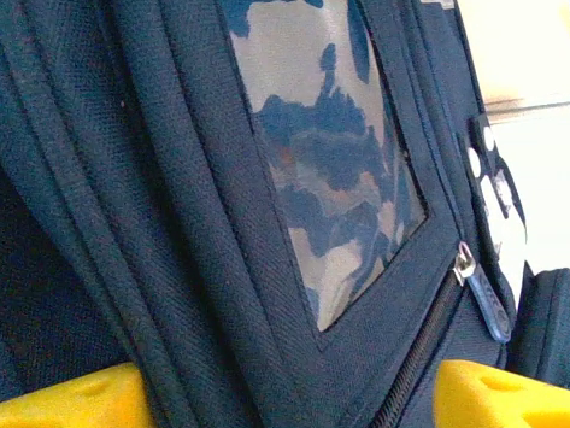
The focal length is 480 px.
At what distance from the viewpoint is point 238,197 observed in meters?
0.097

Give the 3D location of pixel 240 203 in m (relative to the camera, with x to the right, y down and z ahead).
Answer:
(-0.009, -0.002, 0.097)

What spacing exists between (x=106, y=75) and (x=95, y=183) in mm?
21

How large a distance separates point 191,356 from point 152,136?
4.1 centimetres

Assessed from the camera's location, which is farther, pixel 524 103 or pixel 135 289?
pixel 524 103

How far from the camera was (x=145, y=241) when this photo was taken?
8.5 centimetres

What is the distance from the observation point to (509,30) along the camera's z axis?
55.5 cm

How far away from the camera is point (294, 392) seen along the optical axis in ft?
0.307

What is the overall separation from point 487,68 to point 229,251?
66.8 centimetres

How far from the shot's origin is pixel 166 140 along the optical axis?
8.9cm

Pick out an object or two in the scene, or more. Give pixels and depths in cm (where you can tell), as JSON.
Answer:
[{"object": "clear window pocket", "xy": [323, 150]}, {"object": "bag", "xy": [58, 162], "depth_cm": 7.9}]

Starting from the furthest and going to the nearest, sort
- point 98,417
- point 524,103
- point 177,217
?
point 524,103, point 177,217, point 98,417

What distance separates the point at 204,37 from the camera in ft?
0.319

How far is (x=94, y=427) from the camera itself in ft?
0.224

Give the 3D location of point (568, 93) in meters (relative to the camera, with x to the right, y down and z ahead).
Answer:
(0.424, -0.180, 0.699)

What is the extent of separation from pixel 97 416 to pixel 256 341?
0.099ft

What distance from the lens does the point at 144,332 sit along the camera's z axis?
0.082 meters

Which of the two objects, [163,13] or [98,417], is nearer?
[98,417]
